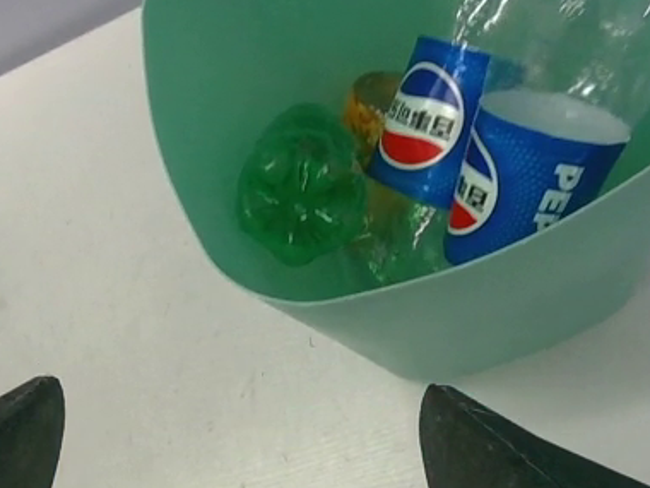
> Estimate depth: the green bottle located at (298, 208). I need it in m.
0.30 m
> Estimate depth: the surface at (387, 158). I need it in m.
0.36 m
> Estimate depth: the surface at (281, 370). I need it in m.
0.50 m
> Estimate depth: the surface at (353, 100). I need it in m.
0.43 m
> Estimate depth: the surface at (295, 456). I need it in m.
0.47 m
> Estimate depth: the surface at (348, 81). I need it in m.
0.44 m
